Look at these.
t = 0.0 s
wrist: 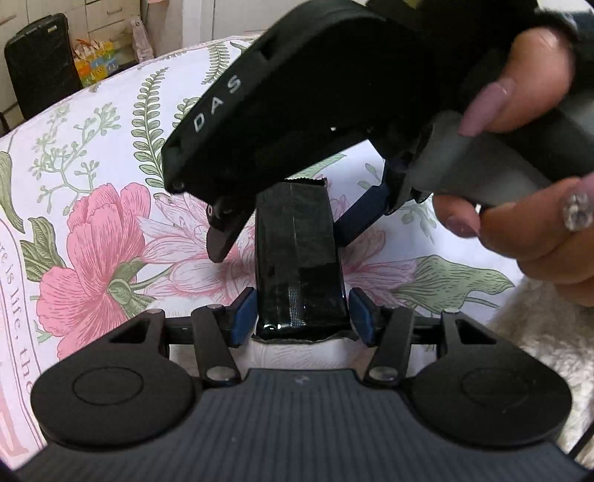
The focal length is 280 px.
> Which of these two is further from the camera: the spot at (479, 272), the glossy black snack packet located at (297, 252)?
spot at (479, 272)
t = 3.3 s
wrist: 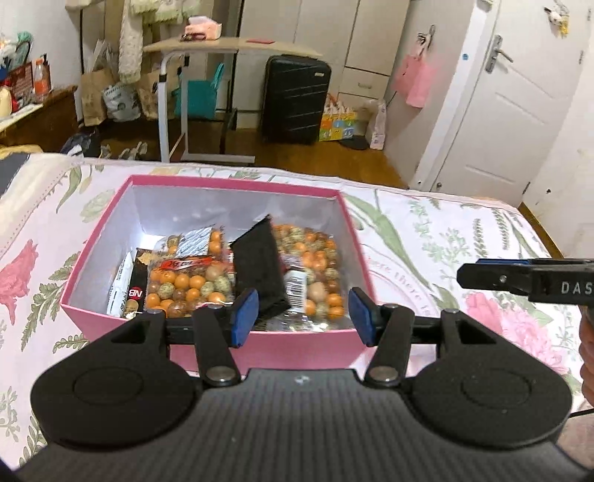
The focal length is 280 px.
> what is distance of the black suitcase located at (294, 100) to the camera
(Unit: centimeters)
145.1
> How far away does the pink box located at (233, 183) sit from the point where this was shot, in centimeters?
34.2
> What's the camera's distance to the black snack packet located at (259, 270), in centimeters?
25.9
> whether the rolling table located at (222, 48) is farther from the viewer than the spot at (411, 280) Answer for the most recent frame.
Yes
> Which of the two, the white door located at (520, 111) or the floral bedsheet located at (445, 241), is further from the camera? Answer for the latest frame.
white door
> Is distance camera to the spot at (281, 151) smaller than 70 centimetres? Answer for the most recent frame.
No
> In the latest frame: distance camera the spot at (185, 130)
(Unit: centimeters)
119.2
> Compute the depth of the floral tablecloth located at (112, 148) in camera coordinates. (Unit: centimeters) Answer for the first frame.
22.1
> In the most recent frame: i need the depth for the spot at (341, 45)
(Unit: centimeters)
144.6
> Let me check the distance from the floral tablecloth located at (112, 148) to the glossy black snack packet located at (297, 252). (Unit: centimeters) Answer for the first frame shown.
21.6
